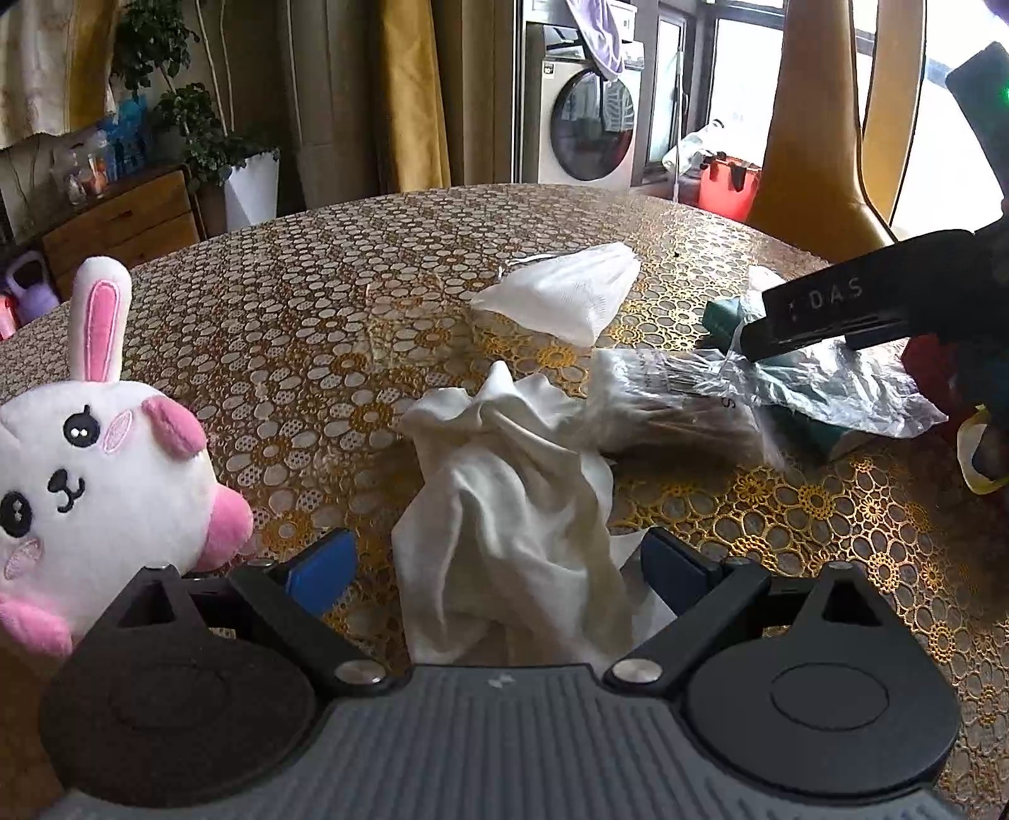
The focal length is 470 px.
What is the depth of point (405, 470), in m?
0.186
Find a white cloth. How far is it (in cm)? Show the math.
Location: (504, 504)
Endpoints: (395, 569), (612, 496)
Size in pixels = √((612 − 395)² + (569 − 496)²) = 229 px
Physical size ≈ 7.7 cm
Depth = focal length × physical size ÷ size in pixels = 470 × 7.7 ÷ 229 = 15.8 cm
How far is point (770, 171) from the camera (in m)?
0.584
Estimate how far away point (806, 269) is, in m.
0.359
